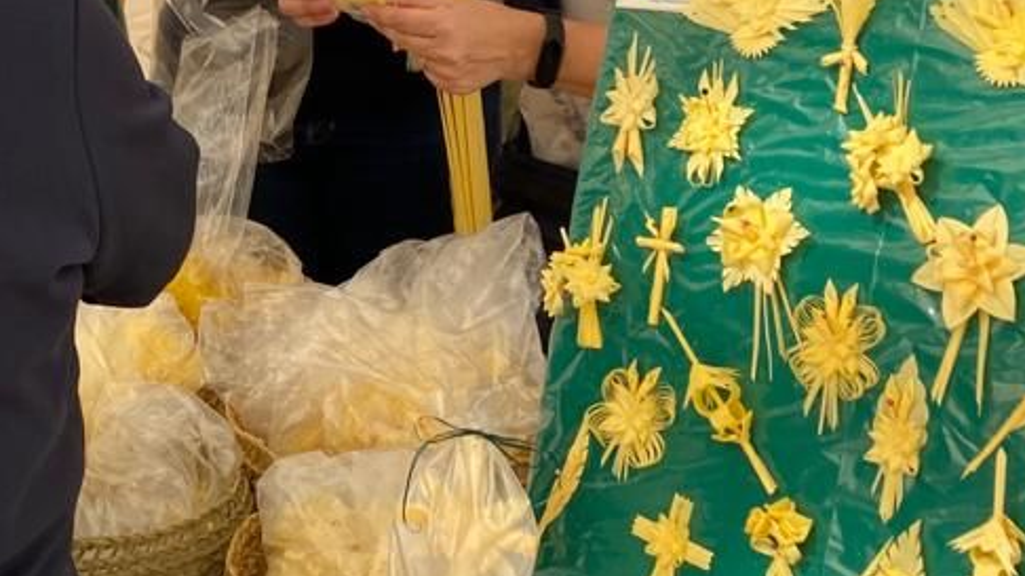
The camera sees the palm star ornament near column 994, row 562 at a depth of 1.48 metres.
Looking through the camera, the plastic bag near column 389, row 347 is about 1.92 metres away.
